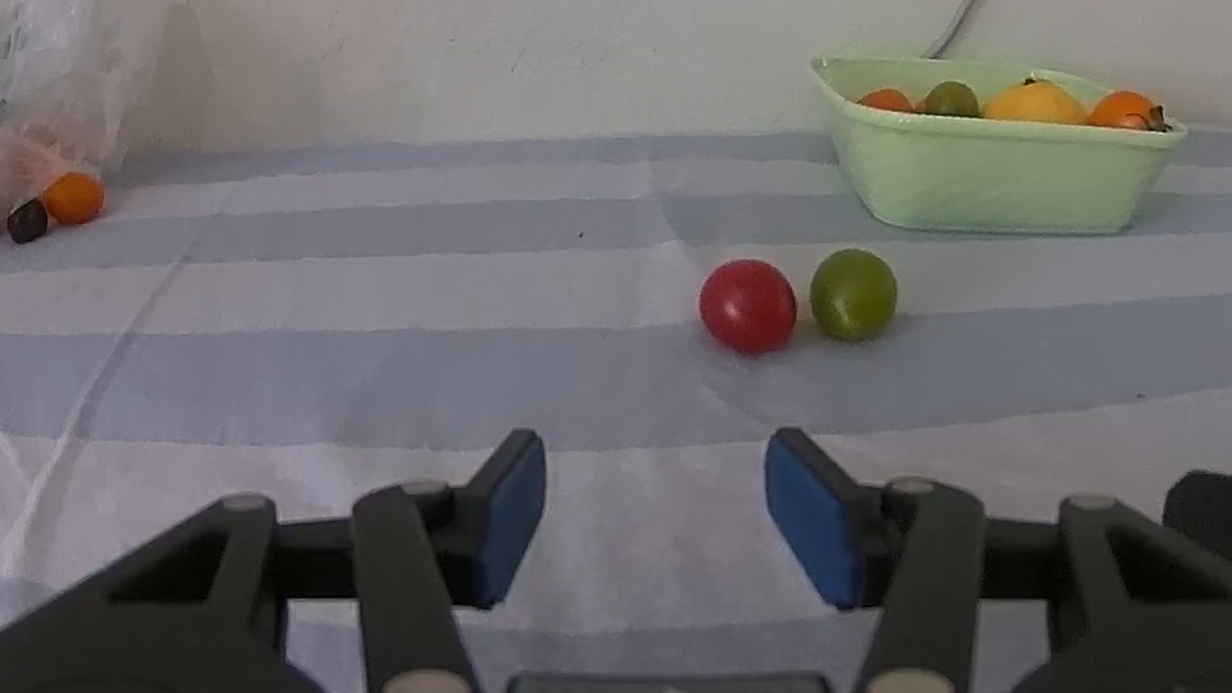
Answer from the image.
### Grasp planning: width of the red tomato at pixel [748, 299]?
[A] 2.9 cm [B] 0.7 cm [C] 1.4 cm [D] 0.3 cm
A

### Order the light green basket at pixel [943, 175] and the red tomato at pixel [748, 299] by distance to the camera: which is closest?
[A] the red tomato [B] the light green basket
A

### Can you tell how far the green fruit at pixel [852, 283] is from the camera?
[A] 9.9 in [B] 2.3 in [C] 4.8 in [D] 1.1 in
A

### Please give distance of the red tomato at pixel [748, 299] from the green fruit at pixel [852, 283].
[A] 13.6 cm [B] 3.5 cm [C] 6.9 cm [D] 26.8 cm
B

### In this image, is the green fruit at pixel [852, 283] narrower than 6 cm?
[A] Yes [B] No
A

